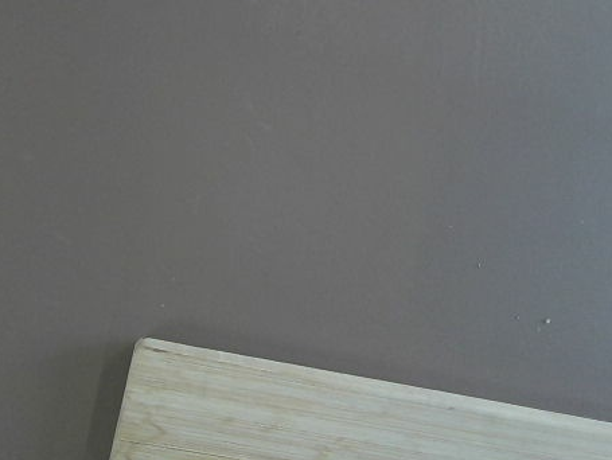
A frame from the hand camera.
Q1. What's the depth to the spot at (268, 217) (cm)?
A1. 28.8

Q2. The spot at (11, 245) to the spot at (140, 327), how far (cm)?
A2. 6.6

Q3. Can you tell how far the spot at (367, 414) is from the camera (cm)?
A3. 28.1

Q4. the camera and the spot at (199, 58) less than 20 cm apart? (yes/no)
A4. No

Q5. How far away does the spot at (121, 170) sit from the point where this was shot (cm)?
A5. 27.4

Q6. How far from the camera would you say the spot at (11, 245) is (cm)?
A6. 26.4

